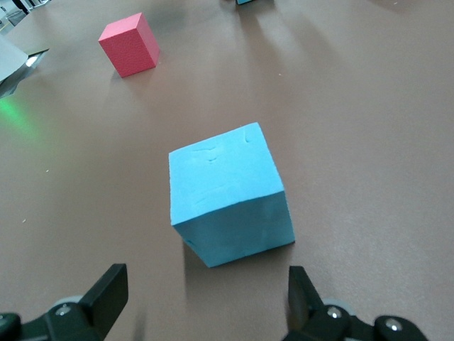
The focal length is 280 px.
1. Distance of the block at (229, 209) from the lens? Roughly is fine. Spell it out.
Fifteen centimetres.
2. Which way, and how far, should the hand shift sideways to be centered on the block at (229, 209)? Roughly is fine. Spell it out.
One centimetre to the right.
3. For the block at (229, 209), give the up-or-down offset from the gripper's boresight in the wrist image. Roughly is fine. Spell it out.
Four centimetres up.
